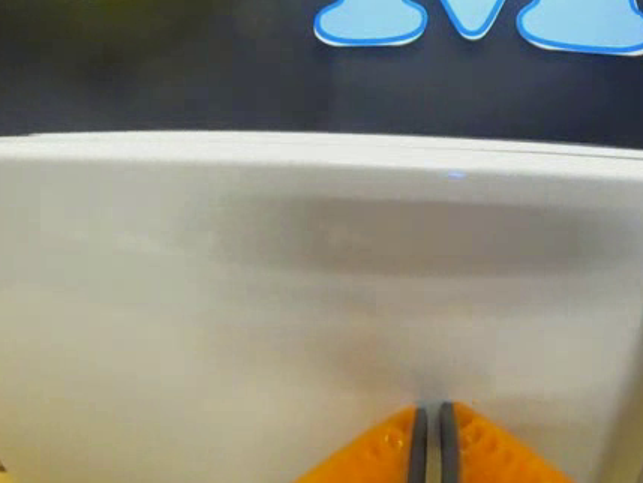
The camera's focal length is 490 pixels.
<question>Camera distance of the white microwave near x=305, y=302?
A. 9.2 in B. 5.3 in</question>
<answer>B</answer>
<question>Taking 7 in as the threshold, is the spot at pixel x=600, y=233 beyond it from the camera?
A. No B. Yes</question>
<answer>A</answer>
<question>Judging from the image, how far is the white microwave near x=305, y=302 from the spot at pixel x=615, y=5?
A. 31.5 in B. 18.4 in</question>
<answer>B</answer>
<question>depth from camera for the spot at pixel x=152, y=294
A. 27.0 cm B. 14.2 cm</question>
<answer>B</answer>
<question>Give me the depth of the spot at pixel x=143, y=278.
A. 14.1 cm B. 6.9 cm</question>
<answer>A</answer>
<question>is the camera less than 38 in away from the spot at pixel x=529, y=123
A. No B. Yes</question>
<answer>B</answer>
